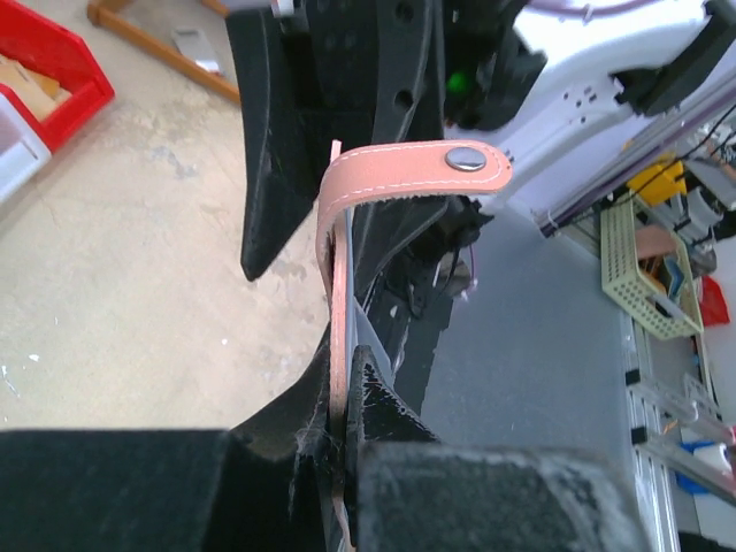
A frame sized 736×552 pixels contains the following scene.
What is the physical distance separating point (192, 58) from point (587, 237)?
85.7cm

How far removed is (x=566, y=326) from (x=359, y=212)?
0.722 meters

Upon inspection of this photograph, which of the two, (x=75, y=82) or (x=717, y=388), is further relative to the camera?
(x=717, y=388)

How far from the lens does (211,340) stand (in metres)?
0.472

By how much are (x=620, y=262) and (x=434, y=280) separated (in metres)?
0.473

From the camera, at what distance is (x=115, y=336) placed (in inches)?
16.78

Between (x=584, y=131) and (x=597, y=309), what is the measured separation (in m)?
0.498

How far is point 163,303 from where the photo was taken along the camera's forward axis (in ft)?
1.526

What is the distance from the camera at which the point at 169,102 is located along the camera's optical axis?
596 millimetres

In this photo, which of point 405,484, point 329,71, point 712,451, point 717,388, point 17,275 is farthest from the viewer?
point 717,388

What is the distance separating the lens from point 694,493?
78.9 centimetres

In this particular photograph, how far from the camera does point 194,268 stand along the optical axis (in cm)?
50.2

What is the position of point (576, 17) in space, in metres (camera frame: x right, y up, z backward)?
(0.159, 0.205, -0.346)

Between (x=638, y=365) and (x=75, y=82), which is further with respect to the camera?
(x=638, y=365)

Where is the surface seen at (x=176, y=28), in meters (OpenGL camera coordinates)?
(-0.296, 0.378, -0.664)

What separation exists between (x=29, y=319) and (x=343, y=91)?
36.8 cm

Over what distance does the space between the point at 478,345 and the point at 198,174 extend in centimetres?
45.3

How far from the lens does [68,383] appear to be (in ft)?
1.278

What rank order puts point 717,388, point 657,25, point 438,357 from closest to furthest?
point 657,25
point 438,357
point 717,388

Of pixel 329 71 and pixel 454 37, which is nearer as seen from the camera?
pixel 329 71

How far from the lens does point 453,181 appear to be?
10.1 cm

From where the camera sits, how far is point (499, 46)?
29.2cm

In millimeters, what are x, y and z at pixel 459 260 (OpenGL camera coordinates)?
(137, 31, -719)
